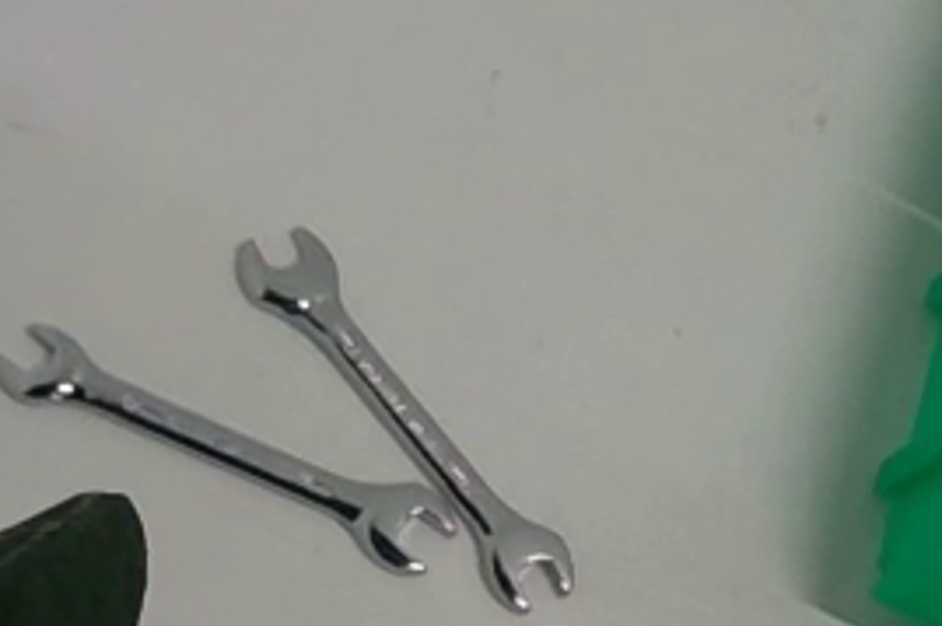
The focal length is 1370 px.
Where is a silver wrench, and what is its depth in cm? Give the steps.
Location: (299, 292)
Edge pixels: (282, 267), (533, 568)
Size in the image = sqrt((533 - 282)**2 + (568 - 267)**2) = 392 px
Actual size ~ 13.0 cm
Distance = focal length * actual size / size in the image = 1370 * 13.0 / 392 = 45.4 cm
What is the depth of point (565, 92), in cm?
53.2
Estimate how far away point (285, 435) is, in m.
0.43
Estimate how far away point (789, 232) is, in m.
0.54
